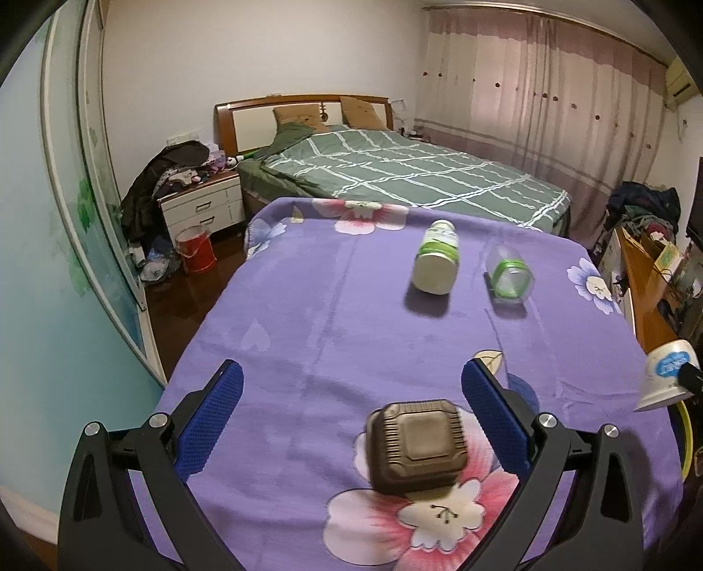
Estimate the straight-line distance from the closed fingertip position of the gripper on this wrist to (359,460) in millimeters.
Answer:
95

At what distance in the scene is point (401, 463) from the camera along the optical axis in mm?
140

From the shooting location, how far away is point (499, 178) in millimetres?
1484

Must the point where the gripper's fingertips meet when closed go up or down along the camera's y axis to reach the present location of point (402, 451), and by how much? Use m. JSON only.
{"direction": "down", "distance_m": 0.067}

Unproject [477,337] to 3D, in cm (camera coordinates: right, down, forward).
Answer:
(13.5, 5.0, 25.9)

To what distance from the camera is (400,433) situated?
0.510ft

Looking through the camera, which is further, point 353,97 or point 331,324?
point 353,97

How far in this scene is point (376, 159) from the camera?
1606 mm

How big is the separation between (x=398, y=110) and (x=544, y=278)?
3.063 m

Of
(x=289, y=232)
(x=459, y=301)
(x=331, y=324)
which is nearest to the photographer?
(x=331, y=324)

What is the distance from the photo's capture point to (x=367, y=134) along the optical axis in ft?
6.918

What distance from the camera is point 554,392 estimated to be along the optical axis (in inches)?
7.73

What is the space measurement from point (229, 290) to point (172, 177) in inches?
60.97

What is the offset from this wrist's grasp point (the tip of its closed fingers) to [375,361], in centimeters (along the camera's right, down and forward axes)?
(2.5, 3.0, 10.7)

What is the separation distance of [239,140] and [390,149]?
3.909 feet

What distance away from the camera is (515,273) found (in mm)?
285

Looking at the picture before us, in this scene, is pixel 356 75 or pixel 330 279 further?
pixel 356 75

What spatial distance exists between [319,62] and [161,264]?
7.141 feet

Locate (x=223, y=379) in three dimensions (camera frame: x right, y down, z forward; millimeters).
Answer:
(-48, 34, 92)

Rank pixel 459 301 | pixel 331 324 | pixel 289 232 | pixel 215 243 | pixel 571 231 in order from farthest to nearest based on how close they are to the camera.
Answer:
pixel 571 231, pixel 215 243, pixel 289 232, pixel 459 301, pixel 331 324

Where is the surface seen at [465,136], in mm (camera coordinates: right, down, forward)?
(1375, -1789, 2591)

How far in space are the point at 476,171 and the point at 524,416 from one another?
1.889 m

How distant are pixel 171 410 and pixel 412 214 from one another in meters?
0.437

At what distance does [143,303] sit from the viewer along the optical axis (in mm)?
1246

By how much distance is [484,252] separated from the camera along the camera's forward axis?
388 mm

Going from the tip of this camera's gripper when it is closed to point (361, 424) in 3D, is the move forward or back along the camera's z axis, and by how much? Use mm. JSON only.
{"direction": "forward", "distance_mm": 59}
